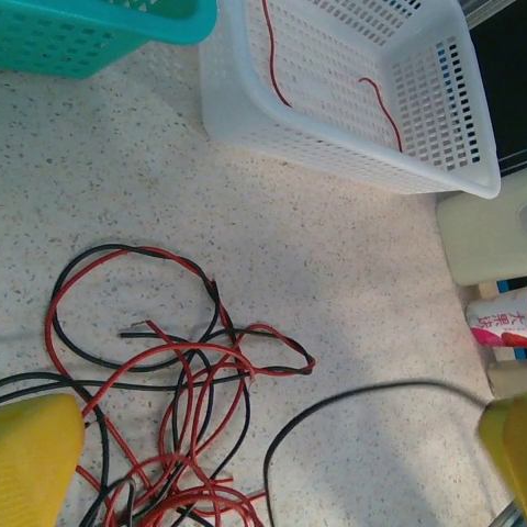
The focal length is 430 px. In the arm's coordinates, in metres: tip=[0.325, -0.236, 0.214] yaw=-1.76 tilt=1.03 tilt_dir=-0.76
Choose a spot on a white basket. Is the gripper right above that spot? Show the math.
White basket: at (351, 165)
Going straight down, the gripper lands at: (51, 411)
Gap right in the image ≈ 0.195 m
Gap up in the image ≈ 0.208 m
Image right, in the arm's axes = (cos(yaw), sin(yaw)) = (cos(-1.76), sin(-1.76)) = (-0.188, -0.982)
Image up, in the arm's axes = (-sin(yaw), cos(yaw)) = (0.982, -0.188)
Move = gap right × image right + gap up × image up = 0.195 × (-0.188, -0.982) + 0.208 × (0.982, -0.188) = (0.168, -0.231) m
Goal = tip + move = (0.325, -0.236) + (0.168, -0.231) = (0.493, -0.467) m
Length of the move = √(0.168² + (-0.231)²) = 0.286 m
Lined up (within 0.02 m)? 0.286 ≥ 0.02, so no
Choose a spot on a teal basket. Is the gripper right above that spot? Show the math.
Teal basket: at (56, 37)
Going straight down, the gripper lands at: (51, 411)
Gap right in the image ≈ -0.045 m
Gap up in the image ≈ 0.187 m
Image right, in the arm's axes = (cos(yaw), sin(yaw)) = (cos(-1.76), sin(-1.76)) = (-0.188, -0.982)
Image up, in the arm's axes = (-sin(yaw), cos(yaw)) = (0.982, -0.188)
Move = gap right × image right + gap up × image up = -0.045 × (-0.188, -0.982) + 0.187 × (0.982, -0.188) = (0.192, 0.009) m
Goal = tip + move = (0.325, -0.236) + (0.192, 0.009) = (0.517, -0.227) m
Length of the move = √(0.192² + 0.009²) = 0.192 m
Lined up (within 0.02 m)? 0.192 ≥ 0.02, so no
